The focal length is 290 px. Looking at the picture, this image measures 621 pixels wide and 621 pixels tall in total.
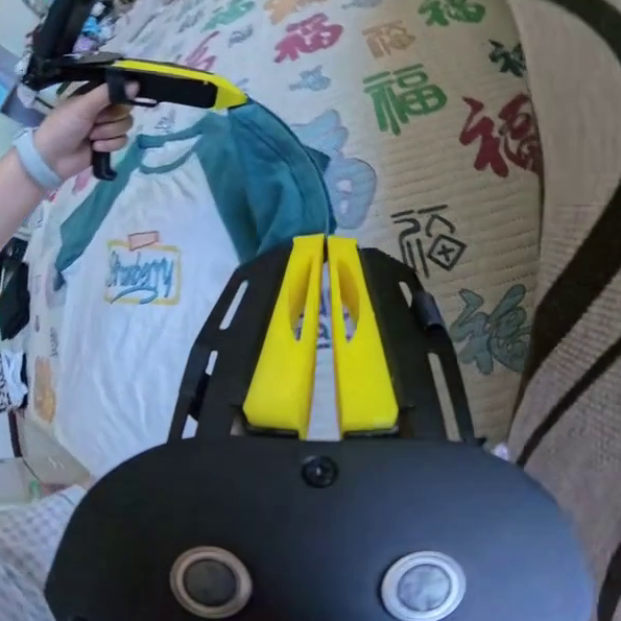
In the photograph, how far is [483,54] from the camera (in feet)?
0.761

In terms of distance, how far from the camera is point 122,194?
44.7cm

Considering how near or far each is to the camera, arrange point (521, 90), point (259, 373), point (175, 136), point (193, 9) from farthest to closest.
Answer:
point (193, 9), point (175, 136), point (521, 90), point (259, 373)

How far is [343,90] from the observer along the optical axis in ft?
0.982

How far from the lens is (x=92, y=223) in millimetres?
492

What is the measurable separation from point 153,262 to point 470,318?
405mm

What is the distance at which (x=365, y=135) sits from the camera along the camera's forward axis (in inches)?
11.21

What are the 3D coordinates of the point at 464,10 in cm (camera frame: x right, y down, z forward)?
(22.6, -41.9, 23.4)

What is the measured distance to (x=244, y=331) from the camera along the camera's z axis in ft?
0.268

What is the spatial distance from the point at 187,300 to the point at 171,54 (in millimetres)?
657

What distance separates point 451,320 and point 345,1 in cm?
53.9

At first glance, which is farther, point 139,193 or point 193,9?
point 193,9

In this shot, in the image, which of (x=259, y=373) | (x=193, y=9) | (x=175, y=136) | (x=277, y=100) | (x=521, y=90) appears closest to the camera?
(x=259, y=373)

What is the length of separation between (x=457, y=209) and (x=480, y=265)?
5.9 cm

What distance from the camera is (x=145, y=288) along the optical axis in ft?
1.292

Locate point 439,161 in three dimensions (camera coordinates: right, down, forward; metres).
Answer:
(0.134, -0.148, 0.254)

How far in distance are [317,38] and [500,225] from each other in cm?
39.6

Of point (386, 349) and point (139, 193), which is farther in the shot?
point (139, 193)

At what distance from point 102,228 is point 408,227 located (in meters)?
0.541

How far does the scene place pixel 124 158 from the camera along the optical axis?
0.448 metres

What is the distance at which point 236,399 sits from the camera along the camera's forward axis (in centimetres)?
6.8

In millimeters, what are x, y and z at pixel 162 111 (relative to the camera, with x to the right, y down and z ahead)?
(-305, -375, 448)

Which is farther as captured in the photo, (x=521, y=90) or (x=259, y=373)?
(x=521, y=90)
